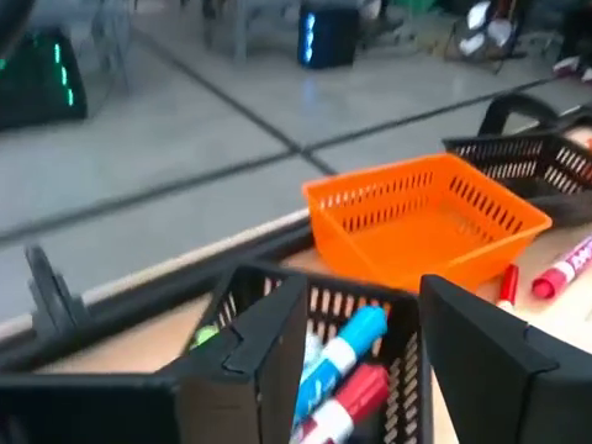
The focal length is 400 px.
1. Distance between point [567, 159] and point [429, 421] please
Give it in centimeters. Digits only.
36.8
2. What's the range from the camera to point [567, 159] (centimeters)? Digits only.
40.3
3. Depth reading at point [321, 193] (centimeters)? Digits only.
29.9
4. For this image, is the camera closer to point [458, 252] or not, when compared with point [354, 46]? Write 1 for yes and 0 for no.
1
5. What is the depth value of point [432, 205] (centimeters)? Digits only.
36.1
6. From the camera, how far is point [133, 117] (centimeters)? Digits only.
250.0
